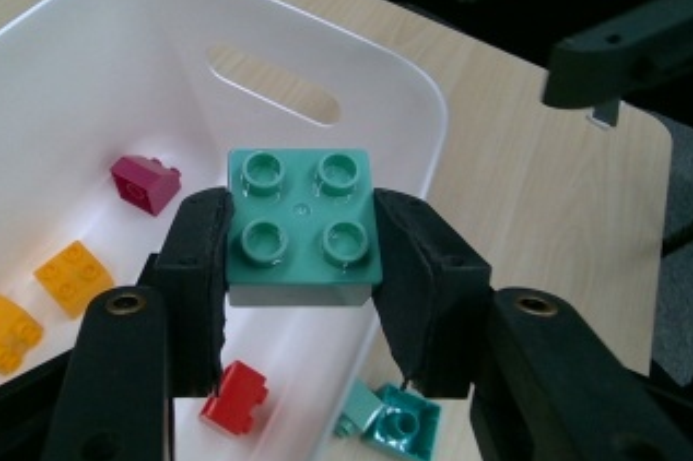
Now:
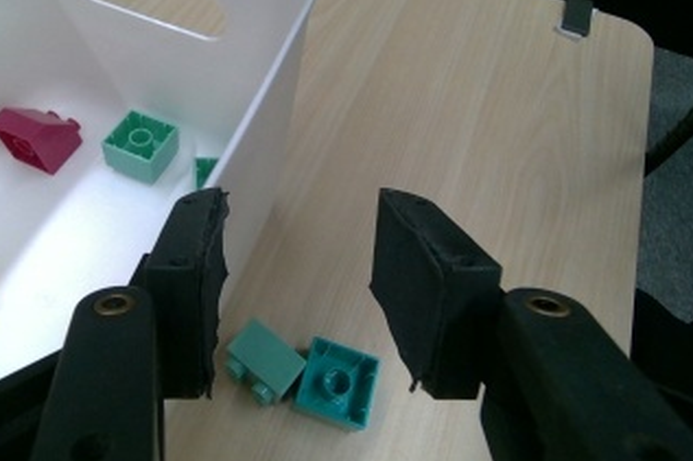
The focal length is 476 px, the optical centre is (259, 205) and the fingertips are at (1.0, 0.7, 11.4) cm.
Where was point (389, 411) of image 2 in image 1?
[445, 450]
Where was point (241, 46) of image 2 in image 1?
[350, 136]
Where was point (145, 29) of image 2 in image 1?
[262, 108]
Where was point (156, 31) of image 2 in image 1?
[272, 111]
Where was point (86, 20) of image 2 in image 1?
[206, 91]
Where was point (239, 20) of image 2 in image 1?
[355, 118]
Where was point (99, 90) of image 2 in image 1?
[201, 146]
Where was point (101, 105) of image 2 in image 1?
[199, 158]
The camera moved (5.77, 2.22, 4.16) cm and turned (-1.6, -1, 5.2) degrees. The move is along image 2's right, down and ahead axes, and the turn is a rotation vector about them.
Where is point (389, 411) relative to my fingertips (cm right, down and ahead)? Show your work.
Same point in image 1: (445, 450)
Lens distortion: small
With the camera's turn undone = (445, 450) rotated by (1.6, 1, -5.2) degrees = (473, 417)
Shift in x = 473 - 389 = 84 px
Pixels from centre = 473 - 259 = 214 px
Depth = (focal length * move right - pixels from centre * move ahead) / shift = (476 * 5.77 - 214 * 4.16) / 84 = (2746.52 - 890.24) / 84 = 1856.28 / 84 = 22.1 cm
Right of the camera = (x - centre x) * depth / focal length = (389 - 259) * 22.1 / 476 = 6.0 cm
Down from the camera = (y - centre y) * depth / focal length = (411 - 205) * 22.1 / 476 = 9.6 cm
From the fingertips = (right, down, depth) - fingertips = (6.0, 9.6, 22.1) - (1.0, 0.7, 11.4) = (5.0, 8.9, 10.7) cm
Is that point where the fingertips would close? no
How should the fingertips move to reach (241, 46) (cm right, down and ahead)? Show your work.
Same point in image 1: (350, 136)
Lens distortion: small
With the camera's turn undone = (350, 136) rotated by (1.6, 1, -5.2) degrees = (352, 114)
Shift in x = 352 - 241 = 111 px
Pixels from centre = 352 - 259 = 93 px
Depth = (focal length * move right - pixels from centre * move ahead) / shift = (476 * 5.77 - 93 * 4.16) / 111 = (2746.52 - 386.88) / 111 = 2359.64 / 111 = 21.3 cm
Right of the camera = (x - centre x) * depth / focal length = (241 - 259) * 21.3 / 476 = -0.8 cm
Down from the camera = (y - centre y) * depth / focal length = (46 - 205) * 21.3 / 476 = -7.1 cm
From the fingertips = (right, down, depth) - fingertips = (-0.8, -7.1, 21.3) - (1.0, 0.7, 11.4) = (-1.8, -7.8, 9.9) cm
Is that point where the fingertips would close? no
